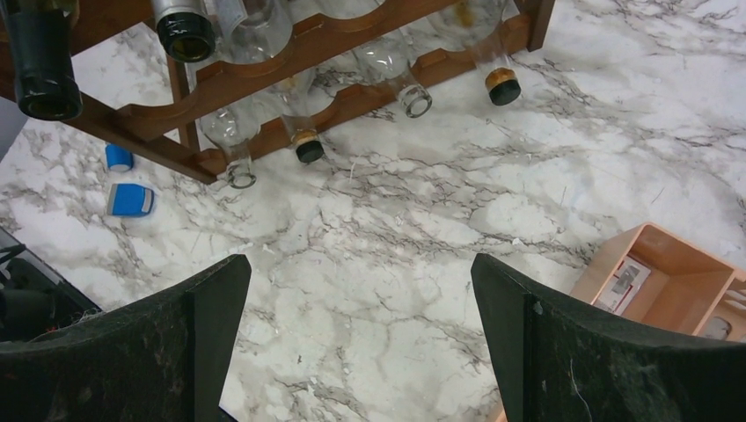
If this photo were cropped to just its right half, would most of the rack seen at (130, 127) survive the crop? no
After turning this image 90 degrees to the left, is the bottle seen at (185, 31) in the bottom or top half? bottom
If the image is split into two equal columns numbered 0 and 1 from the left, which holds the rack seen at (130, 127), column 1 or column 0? column 0
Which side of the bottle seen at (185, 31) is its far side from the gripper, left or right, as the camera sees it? left
